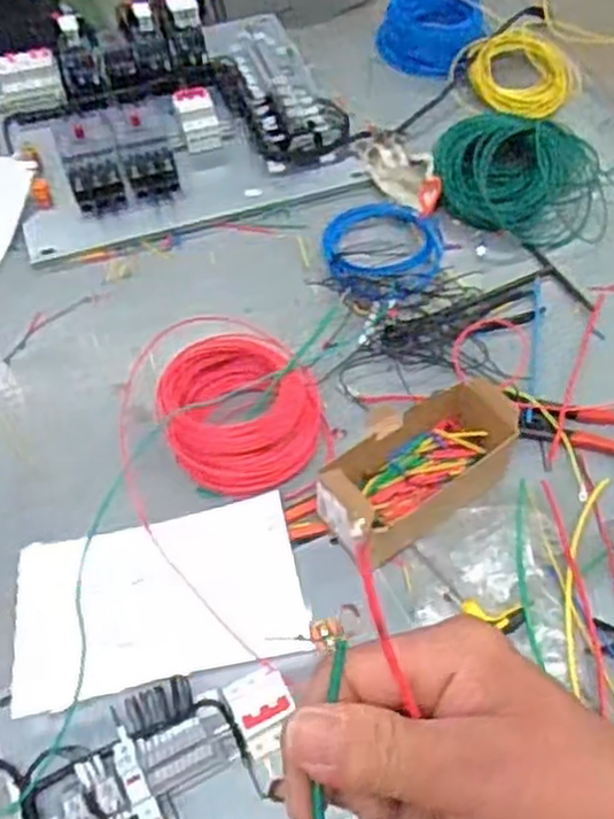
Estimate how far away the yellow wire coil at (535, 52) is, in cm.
142.7
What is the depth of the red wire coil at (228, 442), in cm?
103.2
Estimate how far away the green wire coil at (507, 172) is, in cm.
127.8
